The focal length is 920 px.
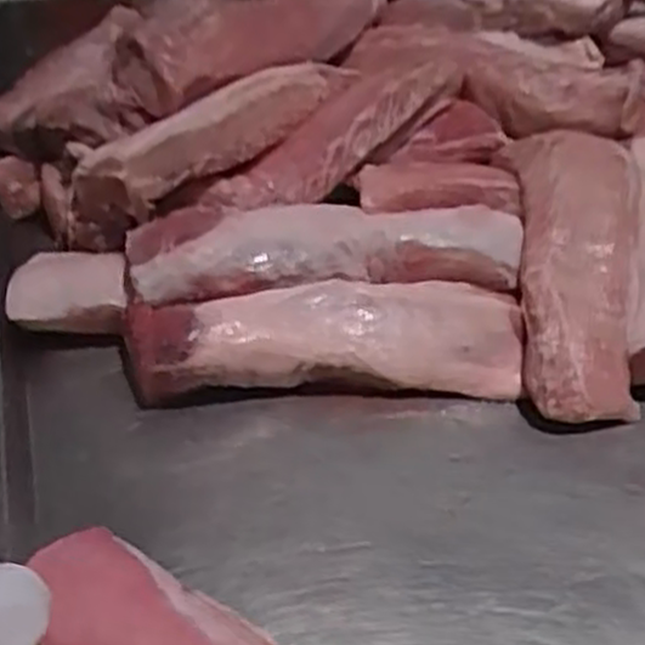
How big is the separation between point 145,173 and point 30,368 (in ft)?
0.815

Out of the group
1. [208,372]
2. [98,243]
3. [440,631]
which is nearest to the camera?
[440,631]

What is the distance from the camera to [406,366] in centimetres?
98.0

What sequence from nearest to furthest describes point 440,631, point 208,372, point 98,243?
point 440,631 → point 208,372 → point 98,243

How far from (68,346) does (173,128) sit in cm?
27.4

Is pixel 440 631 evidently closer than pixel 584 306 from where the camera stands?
Yes

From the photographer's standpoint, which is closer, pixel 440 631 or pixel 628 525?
pixel 440 631

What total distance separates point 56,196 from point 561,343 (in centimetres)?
66.6

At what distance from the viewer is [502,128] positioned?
1.218 metres

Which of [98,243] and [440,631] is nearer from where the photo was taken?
[440,631]

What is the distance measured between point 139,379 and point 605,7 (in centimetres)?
78.9

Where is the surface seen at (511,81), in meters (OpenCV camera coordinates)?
(0.238, -0.301, 1.267)

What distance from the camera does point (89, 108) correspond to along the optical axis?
3.892 ft

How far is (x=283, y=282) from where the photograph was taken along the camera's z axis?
1.001 m

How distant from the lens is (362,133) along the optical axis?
1150mm

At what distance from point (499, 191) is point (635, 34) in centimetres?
35.5

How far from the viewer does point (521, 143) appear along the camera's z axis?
1144 millimetres

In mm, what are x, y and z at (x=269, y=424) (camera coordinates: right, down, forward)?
(-57, 109, 973)

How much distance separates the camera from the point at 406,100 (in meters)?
1.160

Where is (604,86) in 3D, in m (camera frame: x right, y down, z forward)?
(0.348, -0.287, 1.247)

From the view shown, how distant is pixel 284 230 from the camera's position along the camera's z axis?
3.403 ft

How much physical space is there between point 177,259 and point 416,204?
295 mm

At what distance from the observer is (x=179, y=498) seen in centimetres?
85.6
